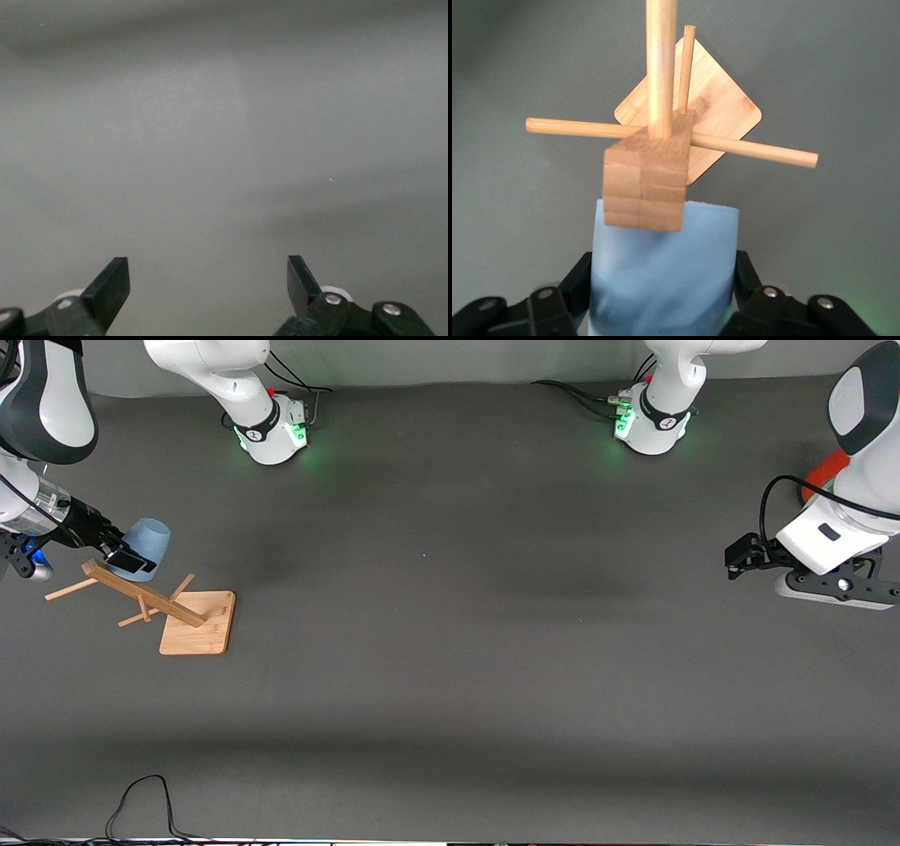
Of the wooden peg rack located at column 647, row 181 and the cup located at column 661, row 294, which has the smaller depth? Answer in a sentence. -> The wooden peg rack is nearer the lens.
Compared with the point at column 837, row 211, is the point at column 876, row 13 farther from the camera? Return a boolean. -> False
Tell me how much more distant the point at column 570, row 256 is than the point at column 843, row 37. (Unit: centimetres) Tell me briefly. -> Just about 11.0 cm.
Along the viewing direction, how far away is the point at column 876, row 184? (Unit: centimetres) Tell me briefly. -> 43.0 cm or so.
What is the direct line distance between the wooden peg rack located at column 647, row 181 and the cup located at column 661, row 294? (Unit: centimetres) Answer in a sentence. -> That's roughly 5.9 cm.
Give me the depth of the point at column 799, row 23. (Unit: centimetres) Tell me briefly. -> Close to 37.7 cm.
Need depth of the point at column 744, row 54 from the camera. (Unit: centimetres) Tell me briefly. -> About 39.1 cm from the camera.
